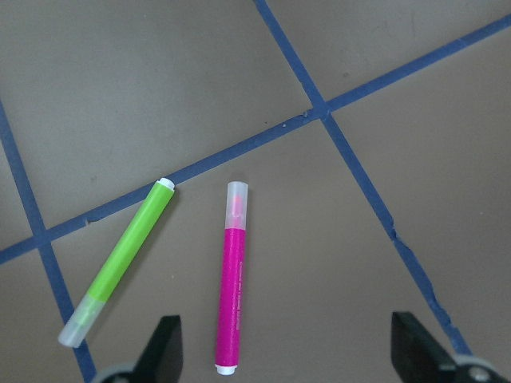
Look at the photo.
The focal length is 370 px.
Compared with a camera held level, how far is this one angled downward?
~77 deg
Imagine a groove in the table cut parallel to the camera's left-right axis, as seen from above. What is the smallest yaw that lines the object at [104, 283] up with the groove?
~61 deg
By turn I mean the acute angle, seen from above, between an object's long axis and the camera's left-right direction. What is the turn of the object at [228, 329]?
~87 deg
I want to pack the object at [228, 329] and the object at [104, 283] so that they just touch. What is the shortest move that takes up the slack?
~4 cm
